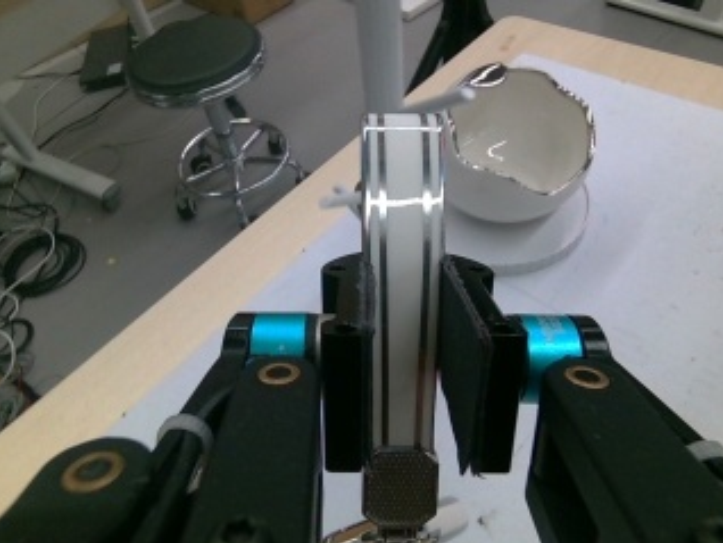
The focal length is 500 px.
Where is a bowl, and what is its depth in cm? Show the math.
Pixel: (524, 128)
Edges: (518, 222), (523, 70)
Span in the image = sqrt((523 - 518)**2 + (222 - 70)**2) = 152 px
True span ~ 13.1 cm
Depth = focal length * true span / span in the image = 500 * 13.1 / 152 = 43.1 cm
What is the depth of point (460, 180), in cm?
38.4
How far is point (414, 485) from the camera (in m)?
0.100
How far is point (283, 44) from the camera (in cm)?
197.4
